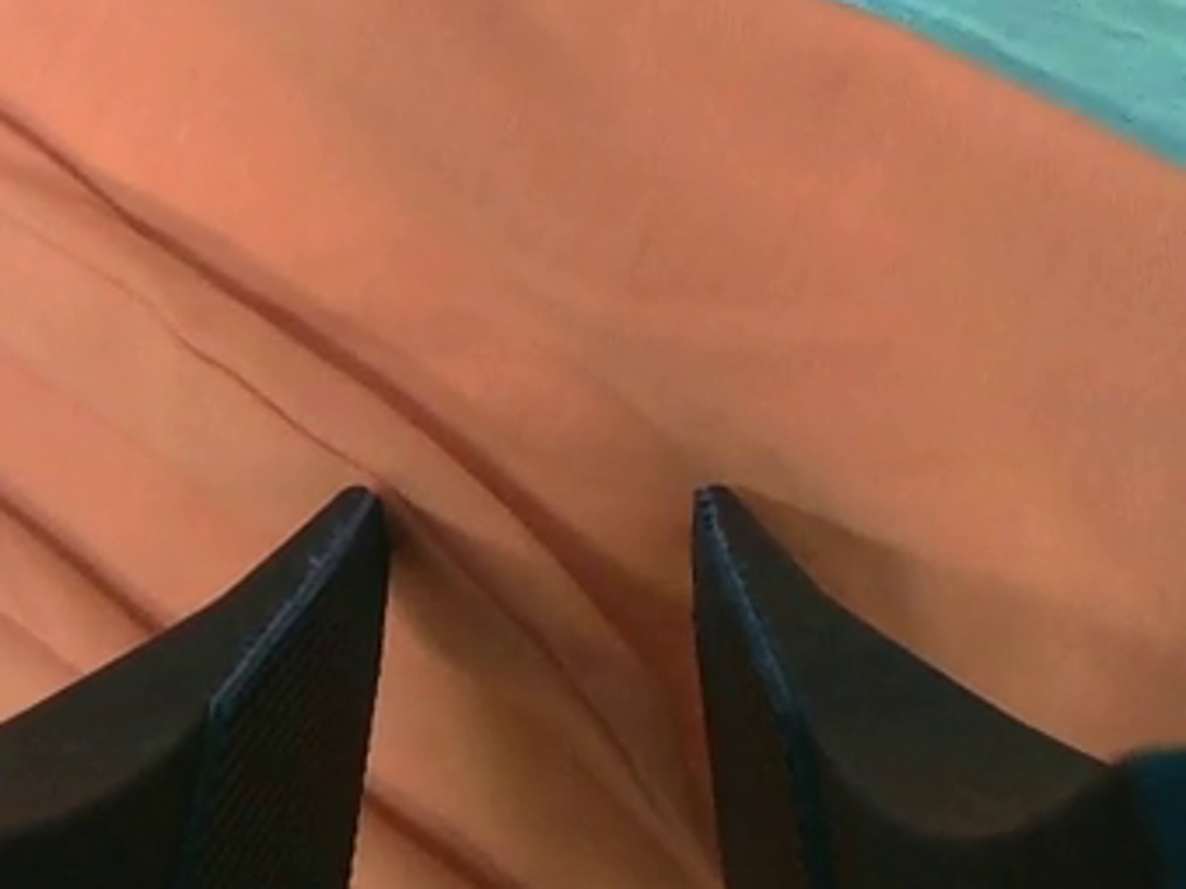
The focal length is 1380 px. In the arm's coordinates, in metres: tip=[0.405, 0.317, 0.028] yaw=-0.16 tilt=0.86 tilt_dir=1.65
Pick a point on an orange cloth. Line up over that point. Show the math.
Orange cloth: at (36, 141)
Spot straight below the gripper: (536, 518)
Error right in the picture ≈ -0.063 m
Error up in the picture ≈ 0.045 m
Picture right, in the arm's axes = (cos(yaw), sin(yaw)) = (cos(-0.16), sin(-0.16)) = (0.987, -0.159)
Picture up, in the arm's axes = (-sin(yaw), cos(yaw)) = (0.159, 0.987)
Move = error right · picture right + error up · picture up = -0.063 · (0.987, -0.159) + 0.045 · (0.159, 0.987) = (-0.055, 0.054) m
Target = tip + move = (0.405, 0.317) + (-0.055, 0.054) = (0.350, 0.371) m
Distance to move = √((-0.055)² + 0.054²) = 0.077 m
Lined up already (within 0.02 m)? 0.077 ≥ 0.02, so no
